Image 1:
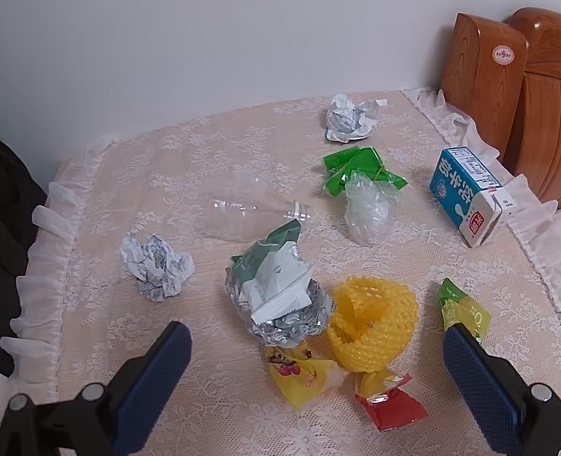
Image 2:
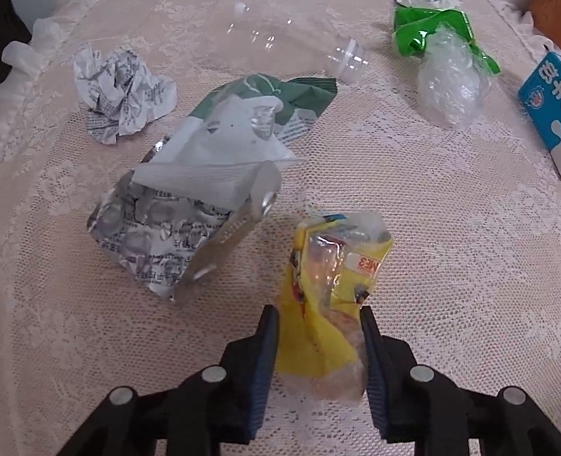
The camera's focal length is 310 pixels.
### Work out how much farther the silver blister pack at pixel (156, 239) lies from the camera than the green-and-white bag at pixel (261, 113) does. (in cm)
2.5 cm

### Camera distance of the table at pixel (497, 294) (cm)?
14.2 cm

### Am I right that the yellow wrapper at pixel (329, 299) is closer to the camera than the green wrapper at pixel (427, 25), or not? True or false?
True

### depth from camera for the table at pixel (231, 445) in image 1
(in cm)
20.5 cm

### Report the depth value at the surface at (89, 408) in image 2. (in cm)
12.1 cm

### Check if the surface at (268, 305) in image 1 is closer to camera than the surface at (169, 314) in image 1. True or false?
True

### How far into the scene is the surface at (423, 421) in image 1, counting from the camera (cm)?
19.9 cm

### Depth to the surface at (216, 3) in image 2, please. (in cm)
24.7 cm

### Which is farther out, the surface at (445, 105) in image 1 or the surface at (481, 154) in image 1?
The surface at (445, 105) in image 1

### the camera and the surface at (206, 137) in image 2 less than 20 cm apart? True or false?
True

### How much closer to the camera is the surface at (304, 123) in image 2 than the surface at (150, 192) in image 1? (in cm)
21.9 cm

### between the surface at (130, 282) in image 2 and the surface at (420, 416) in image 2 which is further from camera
The surface at (130, 282) in image 2

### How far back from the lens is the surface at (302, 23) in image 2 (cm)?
23.1 cm

